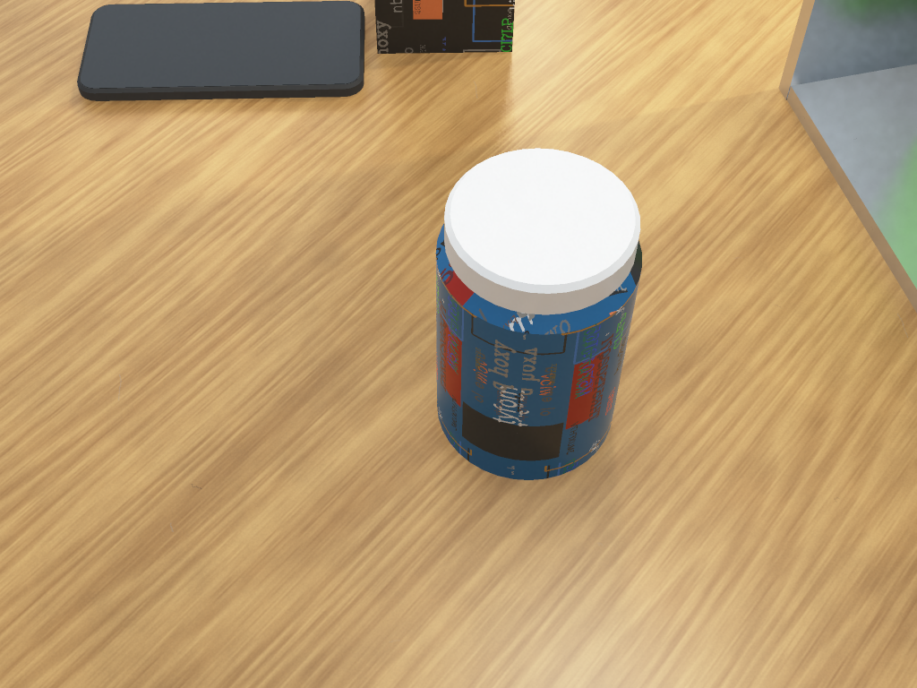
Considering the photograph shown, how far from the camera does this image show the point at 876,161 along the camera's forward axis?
0.59 metres

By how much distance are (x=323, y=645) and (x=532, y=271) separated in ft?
0.53

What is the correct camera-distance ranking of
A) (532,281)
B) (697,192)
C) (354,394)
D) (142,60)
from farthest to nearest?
(142,60) > (697,192) > (354,394) > (532,281)

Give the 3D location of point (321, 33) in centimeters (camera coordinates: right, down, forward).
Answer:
(-7.1, -16.2, 64.8)

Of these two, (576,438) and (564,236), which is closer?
(564,236)

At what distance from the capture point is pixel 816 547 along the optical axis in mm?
480

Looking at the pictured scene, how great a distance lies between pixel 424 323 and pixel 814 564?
0.19 meters

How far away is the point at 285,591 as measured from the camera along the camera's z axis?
0.47 m

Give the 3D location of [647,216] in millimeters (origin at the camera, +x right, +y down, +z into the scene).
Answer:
(89, -60, 583)

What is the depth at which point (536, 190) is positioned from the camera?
426mm

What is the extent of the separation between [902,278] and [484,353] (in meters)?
0.23

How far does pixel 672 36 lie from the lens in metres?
0.66

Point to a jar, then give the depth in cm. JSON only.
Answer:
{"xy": [534, 310], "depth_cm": 40.9}

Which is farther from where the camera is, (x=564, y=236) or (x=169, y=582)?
(x=169, y=582)

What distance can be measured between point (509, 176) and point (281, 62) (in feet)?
0.81

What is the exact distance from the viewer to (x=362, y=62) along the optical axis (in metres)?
0.64

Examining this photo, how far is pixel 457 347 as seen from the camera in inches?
17.45

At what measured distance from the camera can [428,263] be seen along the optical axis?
0.56 m
